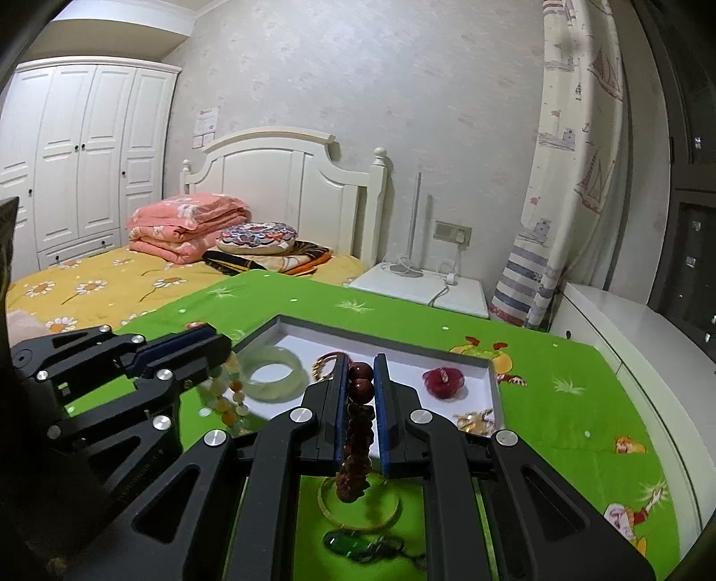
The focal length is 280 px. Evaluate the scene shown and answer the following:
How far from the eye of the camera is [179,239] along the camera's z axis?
109.8 centimetres

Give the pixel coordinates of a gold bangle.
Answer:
(358, 508)

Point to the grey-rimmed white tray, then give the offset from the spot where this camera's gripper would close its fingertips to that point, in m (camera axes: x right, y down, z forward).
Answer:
(488, 372), offset (0.153, 0.056, 0.168)

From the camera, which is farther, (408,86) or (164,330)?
(408,86)

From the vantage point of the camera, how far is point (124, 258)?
3.643 ft

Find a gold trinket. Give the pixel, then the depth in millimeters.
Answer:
(476,420), 227 millimeters

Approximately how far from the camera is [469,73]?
90.3 centimetres

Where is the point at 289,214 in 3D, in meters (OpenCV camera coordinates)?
(-0.383, -0.438, 1.426)

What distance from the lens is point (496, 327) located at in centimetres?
45.5

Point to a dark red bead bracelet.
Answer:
[355, 442]

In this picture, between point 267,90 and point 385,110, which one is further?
point 267,90

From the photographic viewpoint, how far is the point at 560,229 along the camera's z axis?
58.3 centimetres

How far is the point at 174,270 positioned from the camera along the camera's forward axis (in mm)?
1019

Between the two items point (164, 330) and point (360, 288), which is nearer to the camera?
point (164, 330)

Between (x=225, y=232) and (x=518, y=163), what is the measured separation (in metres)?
1.332

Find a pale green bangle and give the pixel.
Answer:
(273, 372)

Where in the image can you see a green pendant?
(349, 543)

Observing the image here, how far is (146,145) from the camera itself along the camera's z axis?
148.5 centimetres

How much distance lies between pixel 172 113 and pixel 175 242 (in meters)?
1.519

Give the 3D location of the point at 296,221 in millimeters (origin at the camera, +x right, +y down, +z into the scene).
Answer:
(-345, -395, 1425)

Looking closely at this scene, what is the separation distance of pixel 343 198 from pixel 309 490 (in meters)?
1.284

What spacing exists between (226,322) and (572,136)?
1.143 m

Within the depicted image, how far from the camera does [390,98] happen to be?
3.521 feet
